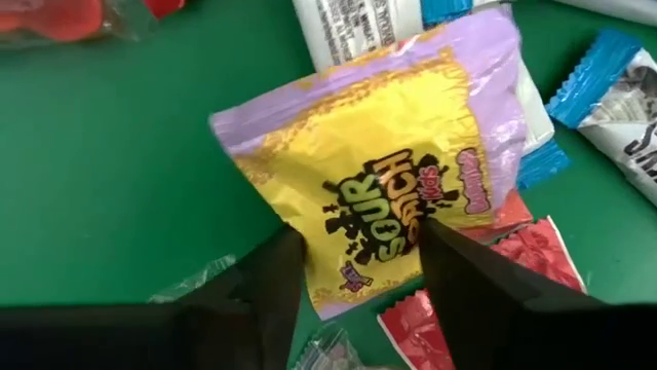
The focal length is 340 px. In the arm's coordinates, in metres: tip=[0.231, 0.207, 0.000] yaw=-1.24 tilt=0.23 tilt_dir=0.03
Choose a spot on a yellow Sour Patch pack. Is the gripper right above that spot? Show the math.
Yellow Sour Patch pack: pixel (380, 185)
Spot straight below the gripper: (359, 241)
Offset right in the picture ≈ 0.003 m
Offset up in the picture ≈ 0.020 m
Picture right, in the arm's axes = (cos(yaw), sin(yaw)) = (cos(-1.24), sin(-1.24)) = (0.325, -0.946)
Picture up, in the arm's axes = (-sin(yaw), cos(yaw)) = (0.946, 0.325)
Move = offset right × picture right + offset up × picture up = 0.003 × (0.325, -0.946) + 0.020 × (0.946, 0.325) = (0.020, 0.004) m
Target = tip + move = (0.231, 0.207) + (0.020, 0.004) = (0.251, 0.211) m
Distance to move = √(0.020² + 0.004²) = 0.02040 m
Lined up (within 0.02 m)? 0.02040 ≥ 0.02, so no
